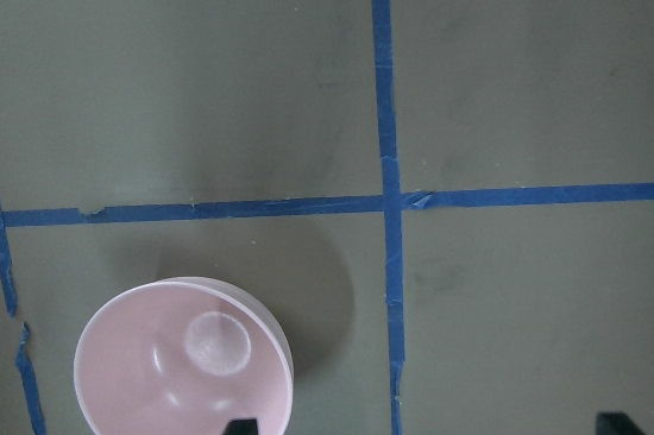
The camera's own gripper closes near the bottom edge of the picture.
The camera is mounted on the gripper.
To line up with the bowl @ (x=183, y=355), the gripper must shift left.
Projected onto the approach axis, the distance from the fingertips to the bowl @ (x=183, y=355) comes to 18.3 centimetres.
